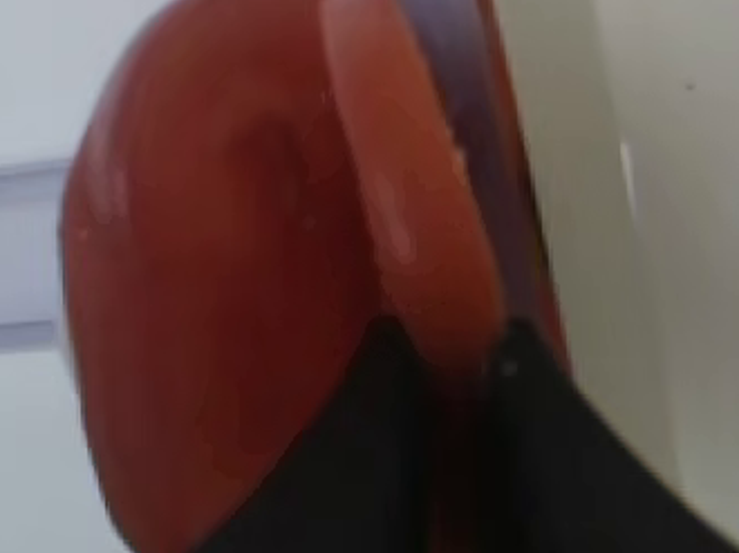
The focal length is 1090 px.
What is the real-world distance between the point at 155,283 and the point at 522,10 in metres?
0.066

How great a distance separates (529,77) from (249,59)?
48 millimetres

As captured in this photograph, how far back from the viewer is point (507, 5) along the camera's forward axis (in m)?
0.150

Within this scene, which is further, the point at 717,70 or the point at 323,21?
the point at 717,70

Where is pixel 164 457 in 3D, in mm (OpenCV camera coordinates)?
(-22, 19, 124)

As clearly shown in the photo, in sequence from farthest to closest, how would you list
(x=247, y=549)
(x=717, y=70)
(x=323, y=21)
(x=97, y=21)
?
(x=97, y=21)
(x=717, y=70)
(x=323, y=21)
(x=247, y=549)

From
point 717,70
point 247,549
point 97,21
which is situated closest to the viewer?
point 247,549

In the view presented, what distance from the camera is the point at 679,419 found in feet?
0.586

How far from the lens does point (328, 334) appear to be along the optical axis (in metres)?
0.134

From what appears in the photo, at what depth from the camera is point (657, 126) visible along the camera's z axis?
15.7 cm

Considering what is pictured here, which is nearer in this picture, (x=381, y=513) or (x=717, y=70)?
(x=381, y=513)

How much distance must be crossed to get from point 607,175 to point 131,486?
8.0cm

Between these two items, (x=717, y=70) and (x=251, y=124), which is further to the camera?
(x=717, y=70)

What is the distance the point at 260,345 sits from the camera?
0.419ft

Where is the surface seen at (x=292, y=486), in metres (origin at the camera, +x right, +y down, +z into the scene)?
(-0.006, 0.016, 0.085)

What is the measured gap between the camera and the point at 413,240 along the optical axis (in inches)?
4.17

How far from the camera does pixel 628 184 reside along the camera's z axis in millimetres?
162

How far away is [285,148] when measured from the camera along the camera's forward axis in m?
0.126

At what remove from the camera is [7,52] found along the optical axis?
186 millimetres

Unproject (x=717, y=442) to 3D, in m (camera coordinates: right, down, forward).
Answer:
(0.056, 0.027, 0.179)

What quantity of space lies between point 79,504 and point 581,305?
0.118 metres

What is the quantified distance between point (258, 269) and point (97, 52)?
7.3 cm
